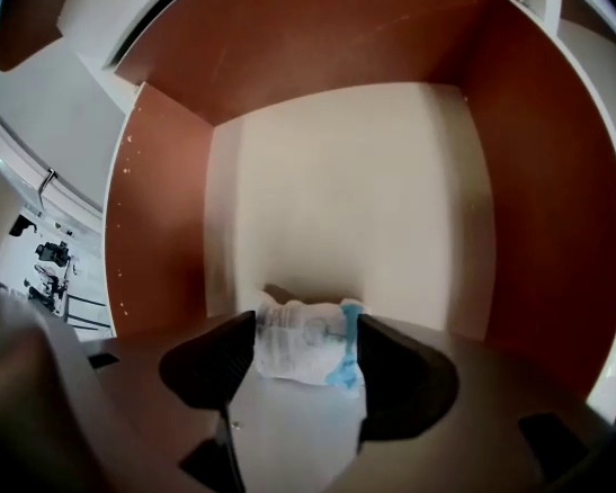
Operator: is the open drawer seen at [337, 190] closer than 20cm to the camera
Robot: yes
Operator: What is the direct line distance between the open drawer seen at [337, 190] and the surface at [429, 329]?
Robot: 13.5cm
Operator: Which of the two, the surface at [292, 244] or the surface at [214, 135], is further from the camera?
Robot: the surface at [214, 135]
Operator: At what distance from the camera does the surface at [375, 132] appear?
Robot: 11.2cm
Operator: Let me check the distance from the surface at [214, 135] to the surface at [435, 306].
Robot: 27.1cm
